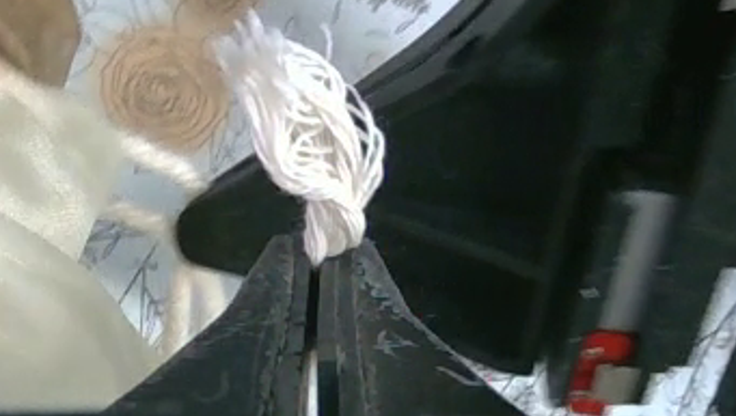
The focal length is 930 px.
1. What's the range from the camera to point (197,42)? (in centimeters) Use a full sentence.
Point (197,42) has a depth from the camera of 30.5 cm.
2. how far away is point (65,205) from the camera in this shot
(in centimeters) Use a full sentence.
From where the picture was taken, point (65,205) is about 16.4 cm away.
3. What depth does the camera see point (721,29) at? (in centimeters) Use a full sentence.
Measured from the camera, point (721,29) is 14.3 cm away.
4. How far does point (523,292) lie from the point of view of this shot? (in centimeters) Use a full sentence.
The distance from the camera to point (523,292) is 18.1 cm.
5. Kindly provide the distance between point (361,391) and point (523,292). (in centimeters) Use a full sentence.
In the real scene, point (361,391) and point (523,292) are separated by 10.2 cm, point to point.
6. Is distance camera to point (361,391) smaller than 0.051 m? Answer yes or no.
No
